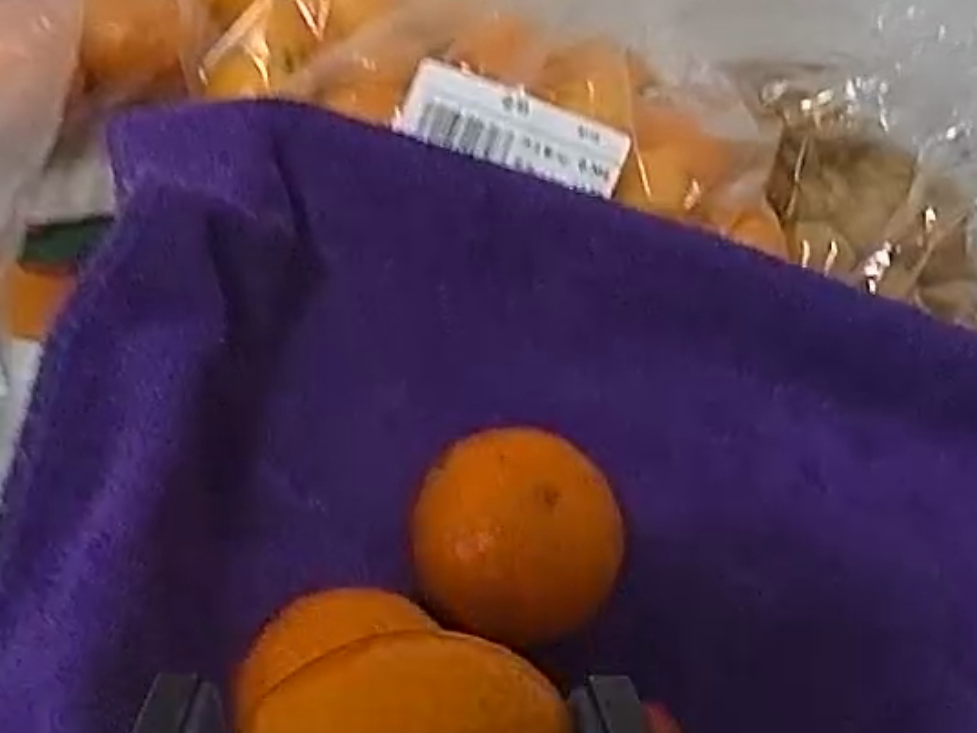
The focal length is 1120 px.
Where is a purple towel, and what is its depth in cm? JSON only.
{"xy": [888, 524], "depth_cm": 26.6}
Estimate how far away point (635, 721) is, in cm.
10.5
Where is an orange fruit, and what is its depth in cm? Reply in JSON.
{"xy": [515, 524], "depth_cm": 19.8}
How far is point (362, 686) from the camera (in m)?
0.11
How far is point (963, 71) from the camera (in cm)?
31.3
